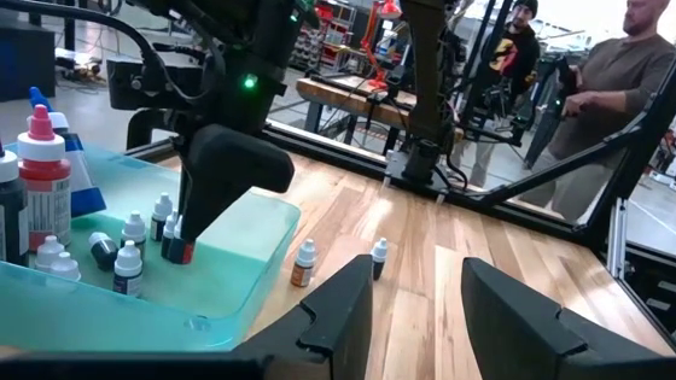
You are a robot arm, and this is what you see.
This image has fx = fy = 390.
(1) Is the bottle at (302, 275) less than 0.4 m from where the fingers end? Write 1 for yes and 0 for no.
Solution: 1
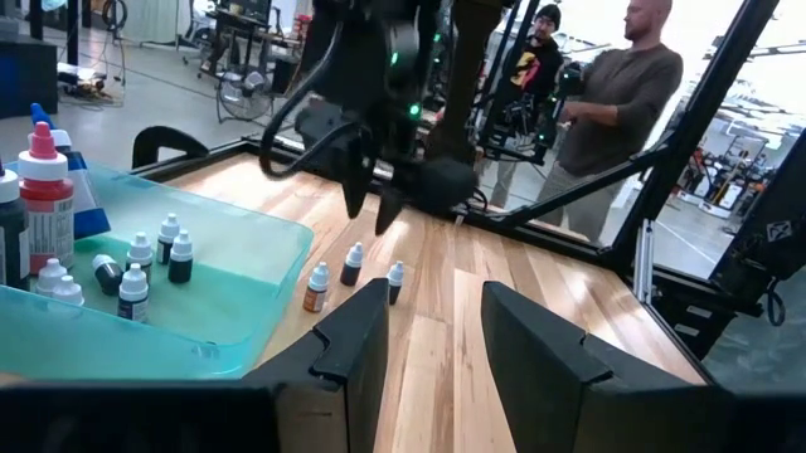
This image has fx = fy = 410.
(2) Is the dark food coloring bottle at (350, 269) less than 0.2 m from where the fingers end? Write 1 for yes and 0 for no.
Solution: 0
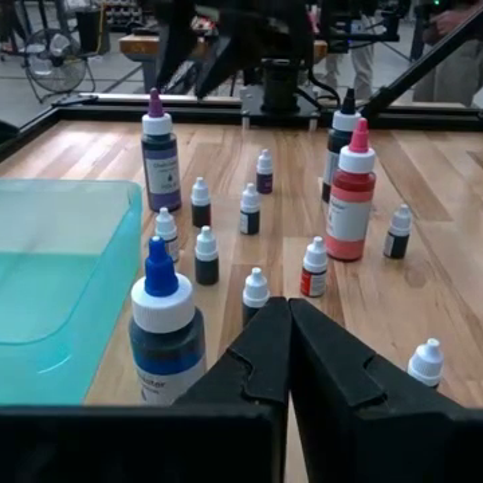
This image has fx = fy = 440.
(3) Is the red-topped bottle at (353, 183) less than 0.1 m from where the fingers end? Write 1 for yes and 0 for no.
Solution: 0
